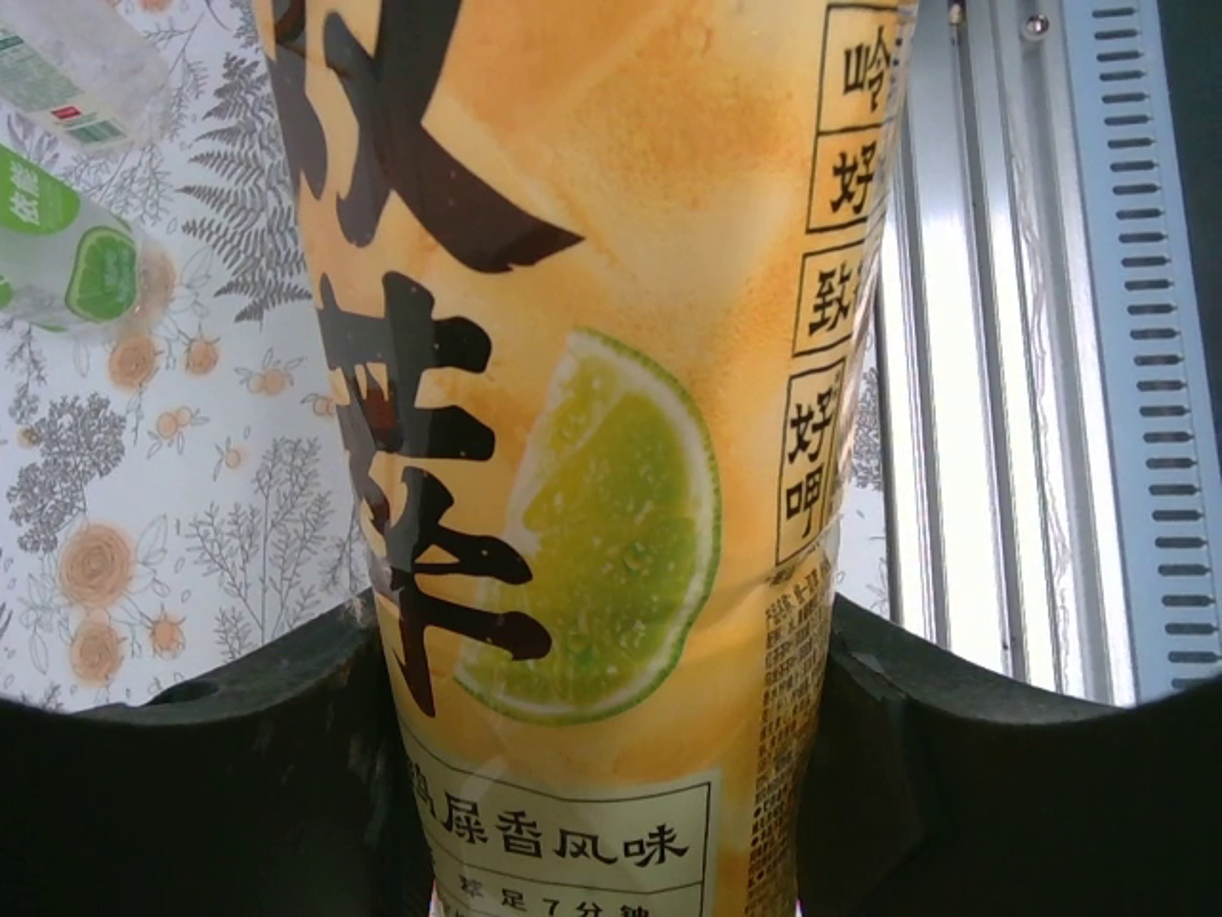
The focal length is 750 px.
1. I want to know how far the lime-slice at pixel <617, 497> is from the camera.
A) 0.111 meters B) 0.357 meters C) 0.062 meters D) 0.199 meters
C)
2. Before I do anything, I need to know how wide the lime-slice at pixel <617, 497> is.
A) 0.019 meters B) 0.036 meters C) 0.131 meters D) 0.069 meters
A)
